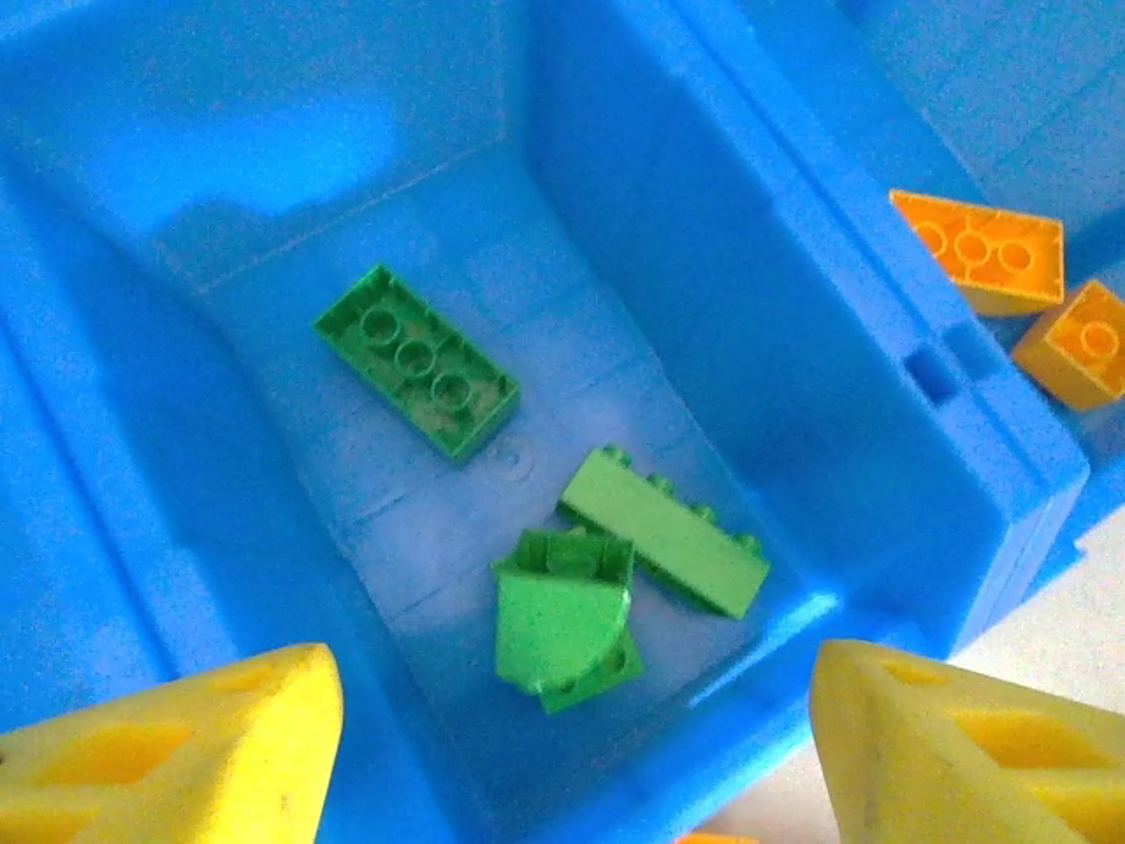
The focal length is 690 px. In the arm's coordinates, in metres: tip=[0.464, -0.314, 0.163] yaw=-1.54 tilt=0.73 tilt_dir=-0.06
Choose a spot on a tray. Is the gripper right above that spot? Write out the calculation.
Tray: pixel (739, 317)
Where the gripper would land: (546, 649)
Error right in the image ~ 0.050 m
Error up in the image ~ 0.084 m
Image right, in the arm's axes = (cos(yaw), sin(yaw)) = (cos(-1.54), sin(-1.54)) = (0.031, -1.000)
Image up, in the arm's axes = (-sin(yaw), cos(yaw)) = (1.000, 0.031)
Move = error right * image right + error up * image up = 0.050 * (0.031, -1.000) + 0.084 * (1.000, 0.031) = (0.086, -0.047) m
Goal = tip + move = (0.464, -0.314) + (0.086, -0.047) = (0.550, -0.361) m
Length of the move = sqrt(0.086**2 + (-0.047)**2) = 0.098 m
Lined up (within 0.02 m)? 0.098 >= 0.02, so no
